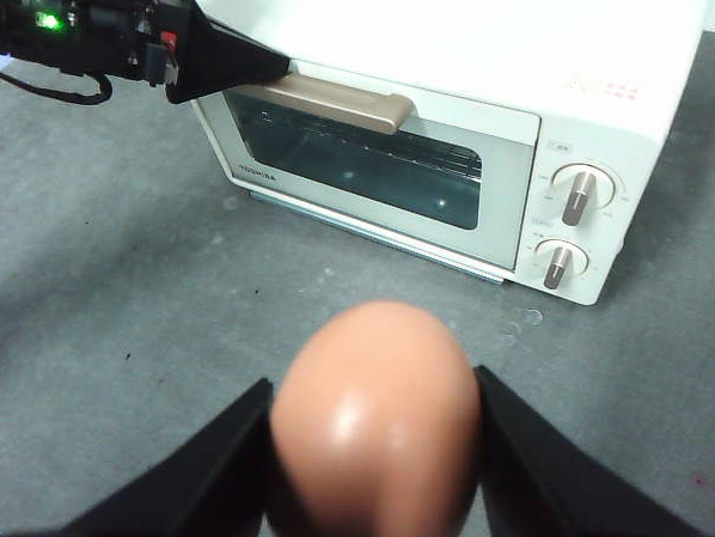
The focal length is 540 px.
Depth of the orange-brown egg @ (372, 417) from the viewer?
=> 3.4 in from the camera.
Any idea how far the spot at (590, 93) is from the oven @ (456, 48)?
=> It's about 3.5 in.
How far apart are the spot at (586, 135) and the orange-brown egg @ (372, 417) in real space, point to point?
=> 10.4 in or so.
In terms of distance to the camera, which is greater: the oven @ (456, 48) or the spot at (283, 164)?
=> The spot at (283, 164) is further away.
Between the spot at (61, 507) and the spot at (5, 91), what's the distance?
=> The distance is about 23.4 in.
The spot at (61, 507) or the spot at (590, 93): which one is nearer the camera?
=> The closer one is the spot at (590, 93).
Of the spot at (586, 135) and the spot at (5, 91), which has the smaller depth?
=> The spot at (586, 135) is nearer.
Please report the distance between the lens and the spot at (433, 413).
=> Roughly 3.5 in.
